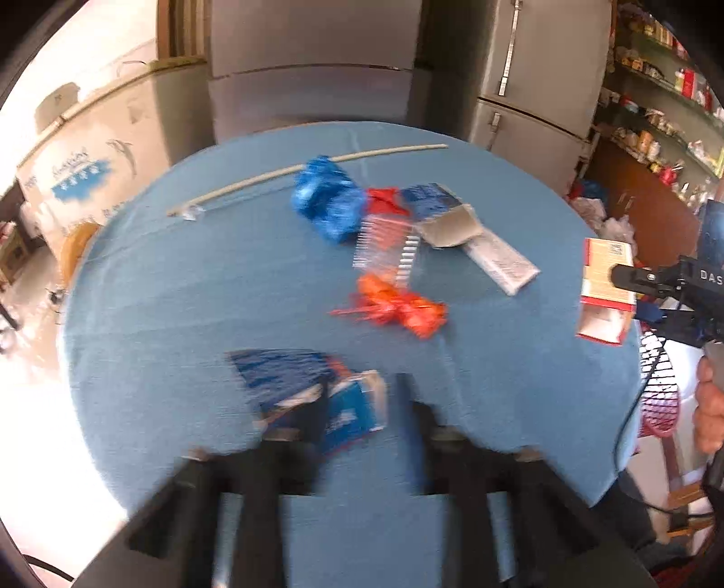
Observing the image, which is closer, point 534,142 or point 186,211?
point 186,211

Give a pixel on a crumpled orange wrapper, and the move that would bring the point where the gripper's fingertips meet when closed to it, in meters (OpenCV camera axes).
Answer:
(398,308), offset (0.028, -0.036, 0.077)

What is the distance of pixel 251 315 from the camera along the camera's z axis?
0.222 m

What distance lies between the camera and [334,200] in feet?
0.823

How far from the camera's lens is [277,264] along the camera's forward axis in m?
0.259

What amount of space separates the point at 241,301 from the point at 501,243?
0.279 metres

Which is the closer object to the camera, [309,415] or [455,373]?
[309,415]

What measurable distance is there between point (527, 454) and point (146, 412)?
23.9 centimetres

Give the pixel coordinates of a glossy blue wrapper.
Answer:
(312, 394)

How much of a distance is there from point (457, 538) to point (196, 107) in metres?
1.266

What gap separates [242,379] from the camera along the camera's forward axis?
18.6cm

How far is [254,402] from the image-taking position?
6.96 inches

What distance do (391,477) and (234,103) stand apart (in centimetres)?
89.0

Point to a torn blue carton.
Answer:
[444,213]

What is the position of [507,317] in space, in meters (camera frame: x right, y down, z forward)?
(0.140, 0.007, 0.240)

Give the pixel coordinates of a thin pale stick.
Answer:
[294, 170]

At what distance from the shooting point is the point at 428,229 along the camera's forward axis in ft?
0.798

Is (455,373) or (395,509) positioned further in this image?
(455,373)

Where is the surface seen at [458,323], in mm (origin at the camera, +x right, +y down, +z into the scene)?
(84, 11, 231)

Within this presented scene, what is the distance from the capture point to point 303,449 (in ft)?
0.239

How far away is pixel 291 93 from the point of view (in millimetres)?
572
